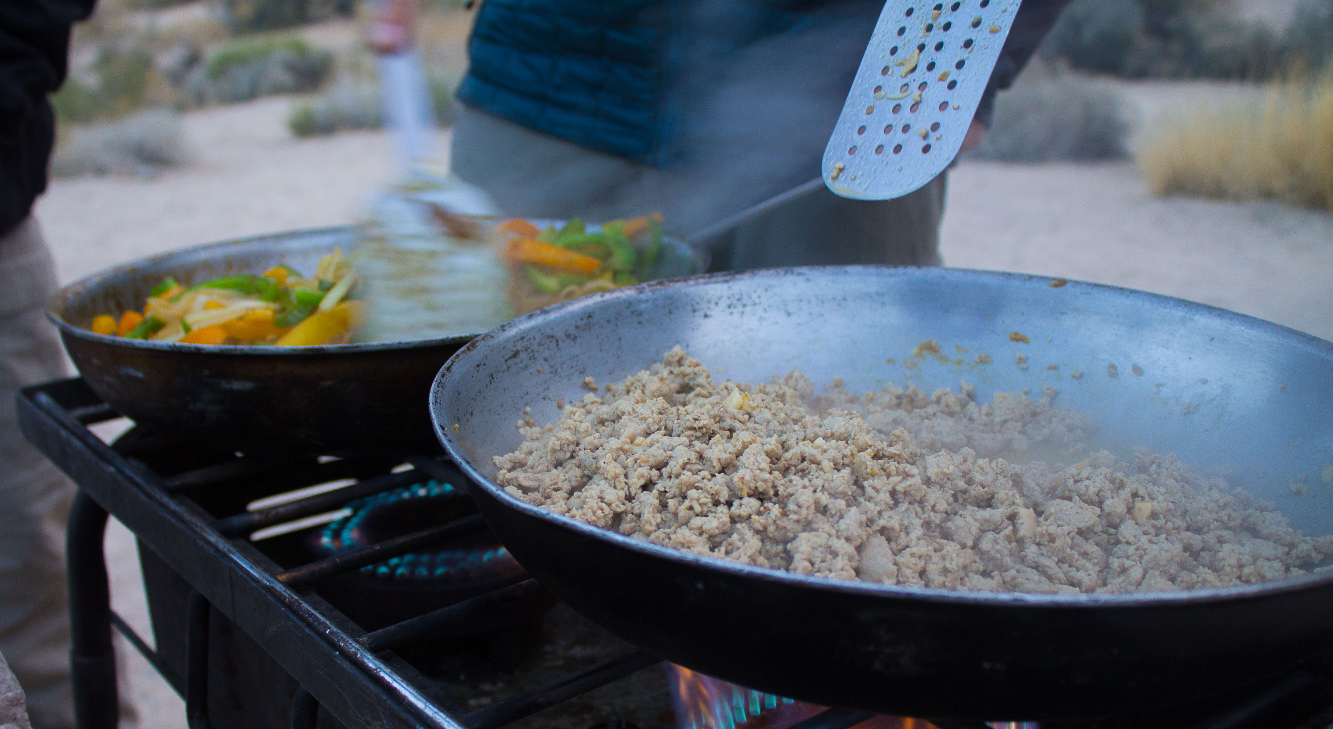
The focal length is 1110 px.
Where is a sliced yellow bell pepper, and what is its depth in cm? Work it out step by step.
Position in the image: (324, 325)
Edge pixels: (278, 344), (363, 309)
Span in pixels = √((363 − 278)² + (344 − 309)²) = 92 px
True span ≈ 5.3 cm
Depth = focal length × true span ÷ span in pixels = 1110 × 5.3 ÷ 92 = 63.9 cm
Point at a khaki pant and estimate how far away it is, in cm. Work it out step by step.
Position in the image: (695, 199)
Edge pixels: (451, 159), (939, 243)
Span in pixels = √((939 − 451)² + (243 − 159)²) = 495 px
True span ≈ 40.5 cm
Depth = focal length × true span ÷ span in pixels = 1110 × 40.5 ÷ 495 = 90.8 cm
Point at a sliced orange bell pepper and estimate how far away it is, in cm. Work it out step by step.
Position in the image: (550, 256)
Edge pixels: (506, 248), (600, 265)
Span in pixels = √((600 − 506)² + (265 − 248)²) = 96 px
True span ≈ 5.8 cm
Depth = focal length × true span ÷ span in pixels = 1110 × 5.8 ÷ 96 = 67.1 cm
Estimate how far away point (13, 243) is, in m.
0.90
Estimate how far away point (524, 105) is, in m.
0.88
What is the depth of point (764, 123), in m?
0.83
